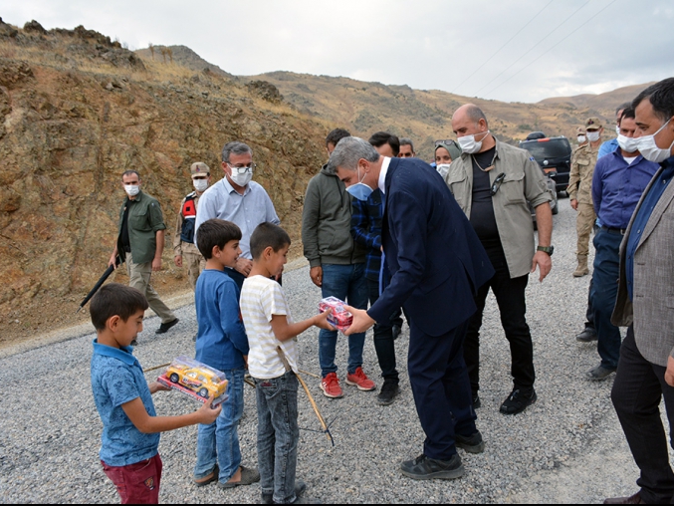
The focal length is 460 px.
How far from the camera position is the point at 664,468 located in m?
2.40

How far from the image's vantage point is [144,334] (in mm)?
6920

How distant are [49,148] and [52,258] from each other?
2962mm

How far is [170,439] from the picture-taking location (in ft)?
12.2

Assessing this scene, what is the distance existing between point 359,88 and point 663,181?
75.4 m

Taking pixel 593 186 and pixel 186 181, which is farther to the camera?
pixel 186 181

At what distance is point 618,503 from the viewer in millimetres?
2492

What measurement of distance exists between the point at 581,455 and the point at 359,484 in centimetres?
148

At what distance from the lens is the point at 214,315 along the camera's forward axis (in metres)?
3.05

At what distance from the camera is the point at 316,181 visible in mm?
4284

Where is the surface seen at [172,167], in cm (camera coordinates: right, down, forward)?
(-475, -246, 1340)

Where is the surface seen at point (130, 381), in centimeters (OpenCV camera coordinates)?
(-99, 62, 223)

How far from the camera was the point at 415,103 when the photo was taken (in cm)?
6871

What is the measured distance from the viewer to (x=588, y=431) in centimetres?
327

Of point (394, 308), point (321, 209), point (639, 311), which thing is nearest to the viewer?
point (639, 311)

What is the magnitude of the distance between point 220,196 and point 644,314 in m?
3.50

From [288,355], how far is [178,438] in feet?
5.41

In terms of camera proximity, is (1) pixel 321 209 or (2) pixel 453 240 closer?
(2) pixel 453 240

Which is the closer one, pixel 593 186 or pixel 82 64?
pixel 593 186

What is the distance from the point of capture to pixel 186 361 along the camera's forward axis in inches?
101

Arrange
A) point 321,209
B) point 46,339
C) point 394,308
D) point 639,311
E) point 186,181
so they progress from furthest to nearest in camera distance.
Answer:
point 186,181 → point 46,339 → point 321,209 → point 394,308 → point 639,311

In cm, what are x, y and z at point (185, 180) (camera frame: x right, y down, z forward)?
(-441, -210, 1349)

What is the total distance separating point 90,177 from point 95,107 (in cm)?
243
